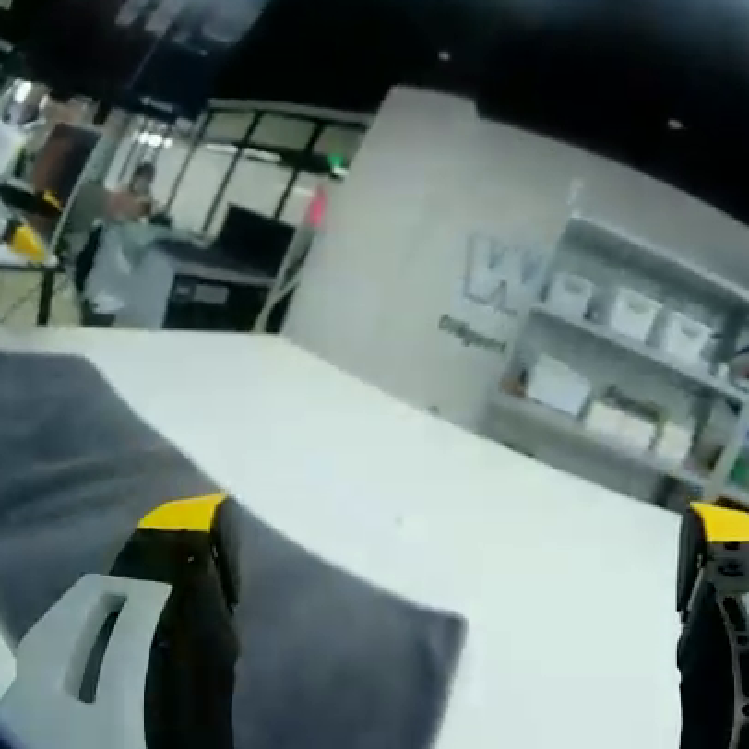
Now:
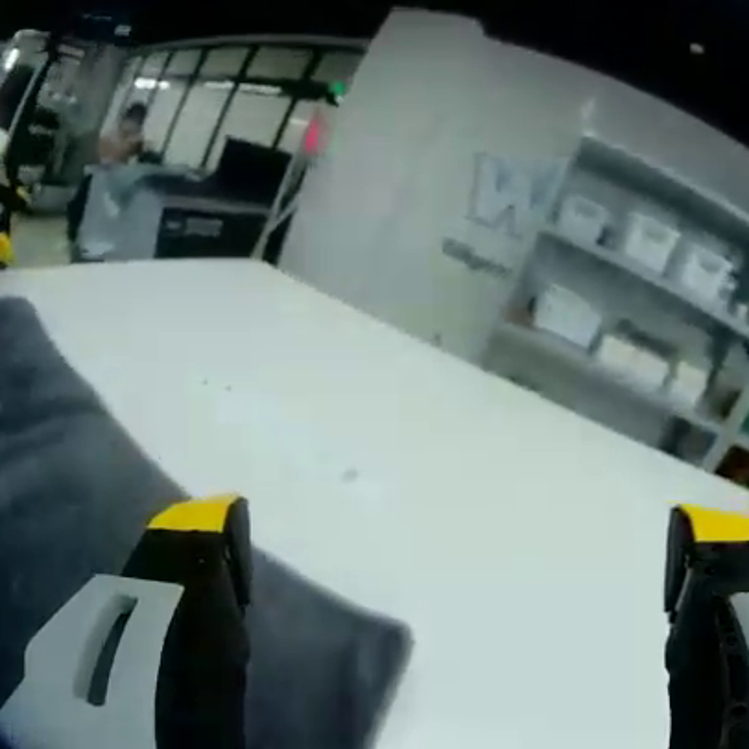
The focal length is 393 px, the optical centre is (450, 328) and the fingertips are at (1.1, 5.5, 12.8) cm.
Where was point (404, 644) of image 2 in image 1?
[463, 626]
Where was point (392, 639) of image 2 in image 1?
[452, 625]
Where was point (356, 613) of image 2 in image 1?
[423, 611]
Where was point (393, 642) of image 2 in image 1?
[454, 629]
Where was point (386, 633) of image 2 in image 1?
[448, 621]
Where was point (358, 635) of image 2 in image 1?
[427, 625]
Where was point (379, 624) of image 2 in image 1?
[441, 615]
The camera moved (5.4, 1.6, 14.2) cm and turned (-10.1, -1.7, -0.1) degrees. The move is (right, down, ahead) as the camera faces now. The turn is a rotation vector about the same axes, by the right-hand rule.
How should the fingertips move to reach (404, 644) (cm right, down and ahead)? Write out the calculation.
In image 1: (463, 626)
Lens distortion: large, but it mostly cancels out here
Corrected for the turn = (463, 626) rotated by (10.1, 1.7, 0.1) degrees = (472, 529)
Shift in y = 529 - 644 = -115 px
Pixels from centre = 529 - 328 = 201 px
Depth = (focal length * move down - pixels from centre * move ahead) / shift = (393 * 1.6 - 201 * 14.2) / (-115) = (628.8 - 2854.2) / (-115) = -2225.4 / (-115) = 19.4 cm
Right of the camera: about -3.0 cm
Down from the camera: about 20.7 cm
Offset = (right, down, depth) - fingertips = (-3.0, 20.7, 19.4) - (1.1, 5.5, 12.8) = (-4.1, 15.2, 6.6) cm
Between the fingers? no
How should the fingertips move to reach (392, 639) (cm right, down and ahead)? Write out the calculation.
In image 1: (452, 625)
Lens distortion: large, but it mostly cancels out here
Corrected for the turn = (452, 625) rotated by (10.1, 1.7, 0.1) degrees = (462, 528)
Shift in y = 528 - 639 = -111 px
Pixels from centre = 528 - 328 = 200 px
Depth = (focal length * move down - pixels from centre * move ahead) / shift = (393 * 1.6 - 200 * 14.2) / (-111) = (628.8 - 2840) / (-111) = -2211.2 / (-111) = 19.9 cm
Right of the camera: about -3.9 cm
Down from the camera: about 20.7 cm
Offset = (right, down, depth) - fingertips = (-3.9, 20.7, 19.9) - (1.1, 5.5, 12.8) = (-5.0, 15.2, 7.1) cm
Between the fingers? no
